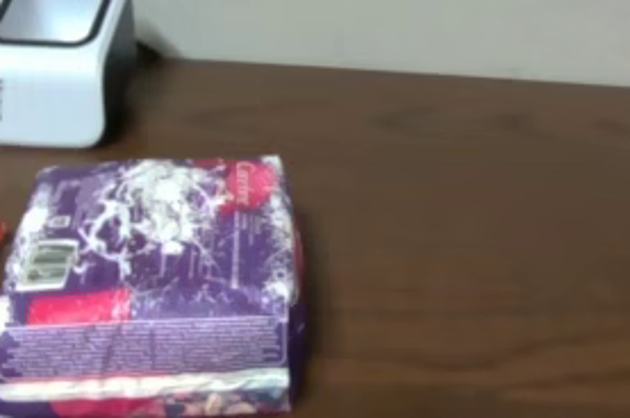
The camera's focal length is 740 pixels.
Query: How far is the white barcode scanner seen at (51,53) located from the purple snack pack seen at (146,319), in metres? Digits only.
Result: 0.25
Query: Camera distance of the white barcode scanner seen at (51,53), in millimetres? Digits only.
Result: 454
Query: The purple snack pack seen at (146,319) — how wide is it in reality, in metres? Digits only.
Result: 0.11
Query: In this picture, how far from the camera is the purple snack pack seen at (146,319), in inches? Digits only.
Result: 11
